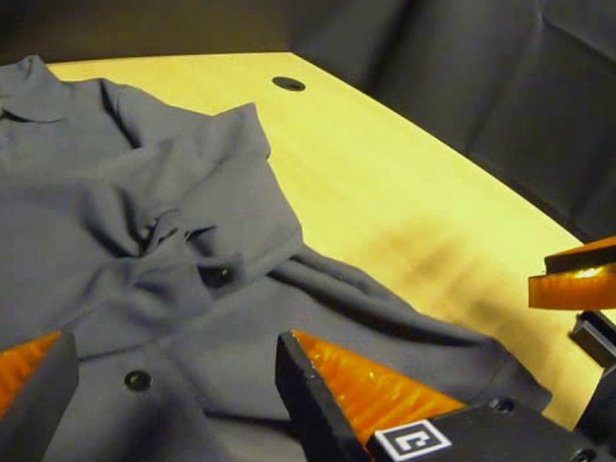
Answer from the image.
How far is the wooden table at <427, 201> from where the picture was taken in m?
0.459 m

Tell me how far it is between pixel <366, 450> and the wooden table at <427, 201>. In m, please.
0.402 m

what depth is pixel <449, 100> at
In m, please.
0.780 m

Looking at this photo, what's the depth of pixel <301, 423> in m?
0.118 m

